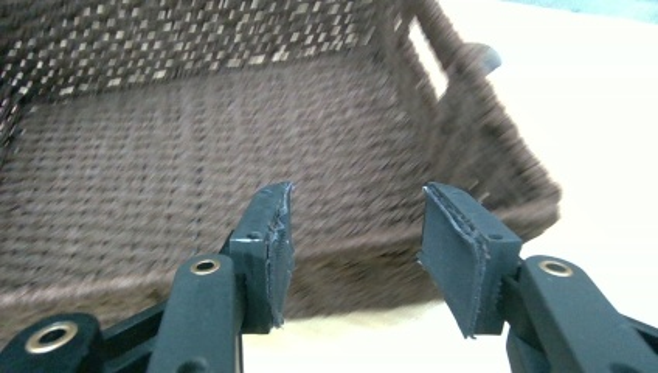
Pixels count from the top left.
### The surface at (339, 25) further away than the surface at (415, 215)?
yes

### The surface at (382, 249) or the surface at (419, 109), farther from camera?
surface at (419, 109)

### depth from camera for the surface at (120, 241)
[m] Digits only.
0.252

### Check whether the distance from the camera to the surface at (402, 285) is below 0.3 metres.
yes

### How far apart, point to point, are the surface at (382, 249) and the surface at (339, 25)? [m] Digits only.
0.249

### Need depth of the surface at (312, 70) from the camera. [m] Digits only.
0.323

### Measure the straight-line distance from the surface at (402, 285) to the surface at (415, 215). [m] Digits only.
0.068

